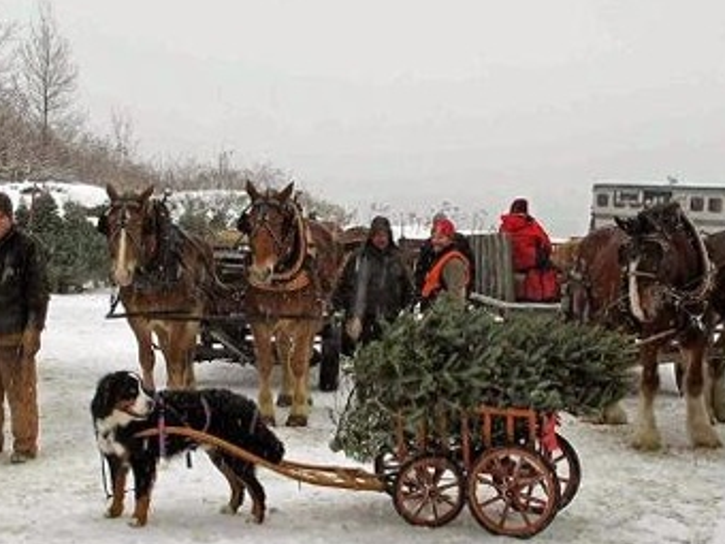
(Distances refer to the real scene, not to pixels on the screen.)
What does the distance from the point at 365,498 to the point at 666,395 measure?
625 cm

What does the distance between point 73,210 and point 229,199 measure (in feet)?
15.2

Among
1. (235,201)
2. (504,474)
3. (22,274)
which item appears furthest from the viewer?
(235,201)

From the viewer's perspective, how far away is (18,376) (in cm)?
798

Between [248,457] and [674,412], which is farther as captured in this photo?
[674,412]

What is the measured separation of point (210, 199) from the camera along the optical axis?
27.4 metres

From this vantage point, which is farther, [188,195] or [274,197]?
[188,195]

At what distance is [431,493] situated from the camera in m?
6.29

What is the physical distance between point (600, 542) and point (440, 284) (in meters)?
3.93

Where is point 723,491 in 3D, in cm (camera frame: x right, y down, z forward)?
(253, 155, 761)

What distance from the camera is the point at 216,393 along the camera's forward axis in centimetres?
630

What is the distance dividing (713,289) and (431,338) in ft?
13.0

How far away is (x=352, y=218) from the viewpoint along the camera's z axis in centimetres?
3915

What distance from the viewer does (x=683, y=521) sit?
6812mm

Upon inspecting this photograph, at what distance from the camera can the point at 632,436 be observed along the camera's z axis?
947 cm

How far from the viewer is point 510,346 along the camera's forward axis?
6.23m

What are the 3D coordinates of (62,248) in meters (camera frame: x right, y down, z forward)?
(-6.57, -0.52, 22.88)

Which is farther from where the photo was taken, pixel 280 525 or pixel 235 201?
pixel 235 201

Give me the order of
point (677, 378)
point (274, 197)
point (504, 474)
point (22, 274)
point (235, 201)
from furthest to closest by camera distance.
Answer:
1. point (235, 201)
2. point (677, 378)
3. point (274, 197)
4. point (22, 274)
5. point (504, 474)

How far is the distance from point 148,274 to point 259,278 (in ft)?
3.27

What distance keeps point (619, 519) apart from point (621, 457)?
196cm

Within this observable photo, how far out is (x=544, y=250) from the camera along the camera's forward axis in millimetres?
12875

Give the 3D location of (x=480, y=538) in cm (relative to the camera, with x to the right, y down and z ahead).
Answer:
(68, 154, 616)
